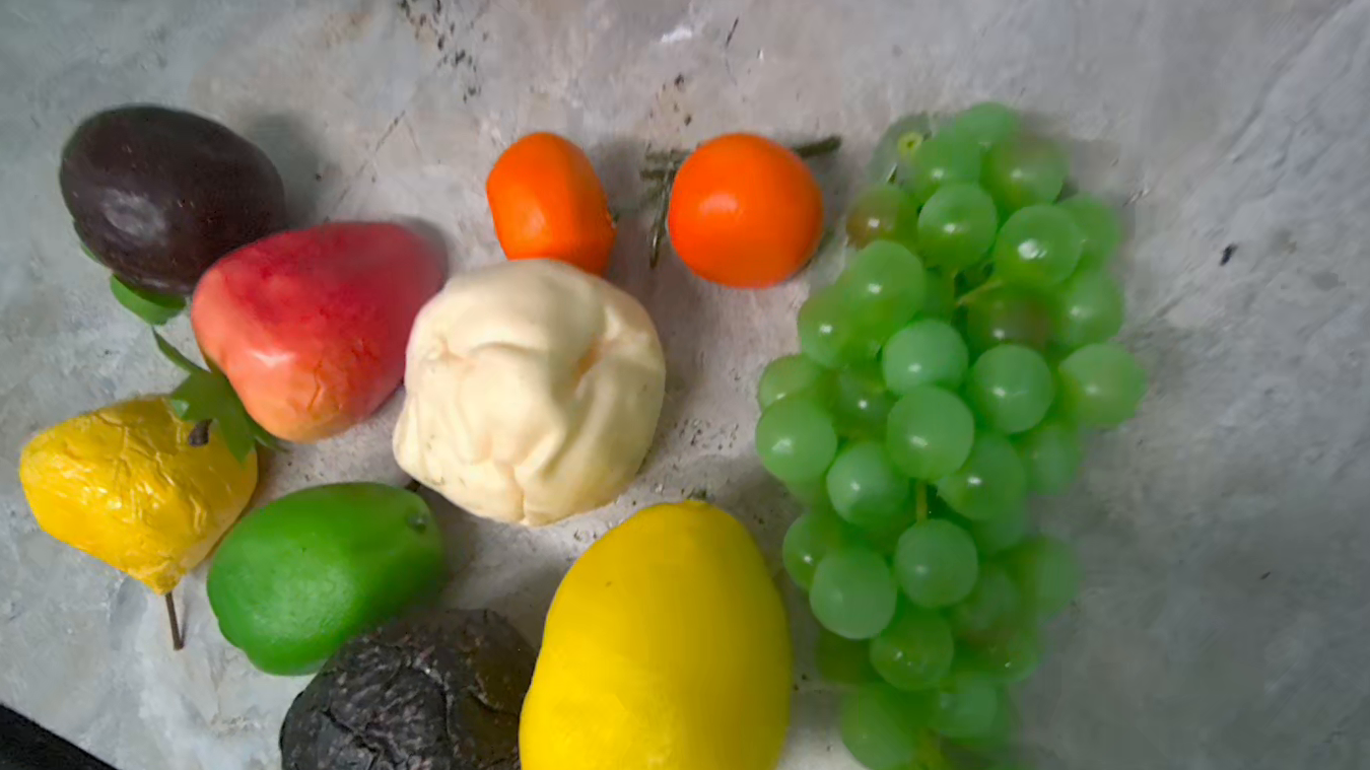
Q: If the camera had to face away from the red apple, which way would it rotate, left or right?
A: Right.
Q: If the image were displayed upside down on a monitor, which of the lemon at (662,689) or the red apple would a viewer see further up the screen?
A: The lemon.
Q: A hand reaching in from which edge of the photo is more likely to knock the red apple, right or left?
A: Left.
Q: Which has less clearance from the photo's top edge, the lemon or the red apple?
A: The red apple.
